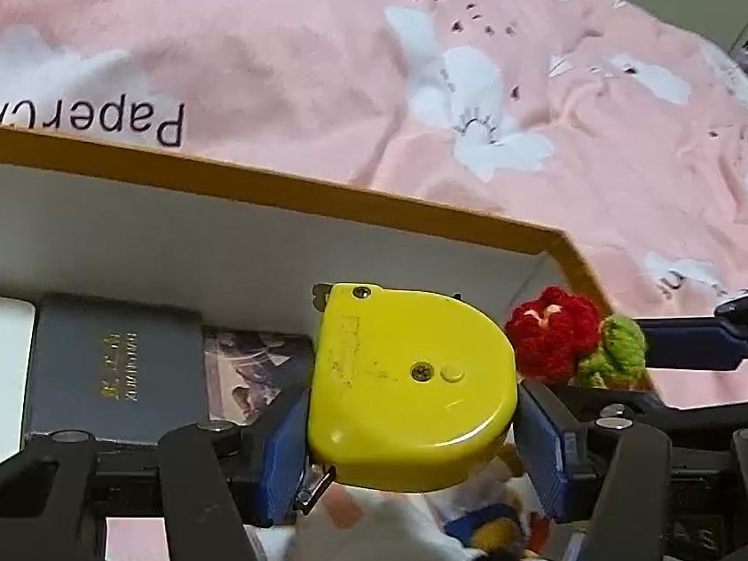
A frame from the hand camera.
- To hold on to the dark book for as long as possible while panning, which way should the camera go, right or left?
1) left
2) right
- 1)
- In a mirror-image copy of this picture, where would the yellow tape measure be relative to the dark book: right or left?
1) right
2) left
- 2)
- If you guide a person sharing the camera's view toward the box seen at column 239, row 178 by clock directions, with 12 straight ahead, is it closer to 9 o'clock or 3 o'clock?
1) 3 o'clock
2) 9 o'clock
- 2)
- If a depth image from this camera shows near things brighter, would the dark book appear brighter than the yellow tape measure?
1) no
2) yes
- 1)
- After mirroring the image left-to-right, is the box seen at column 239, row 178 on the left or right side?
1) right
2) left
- 1)
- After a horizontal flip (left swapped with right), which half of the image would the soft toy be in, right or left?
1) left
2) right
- 1)
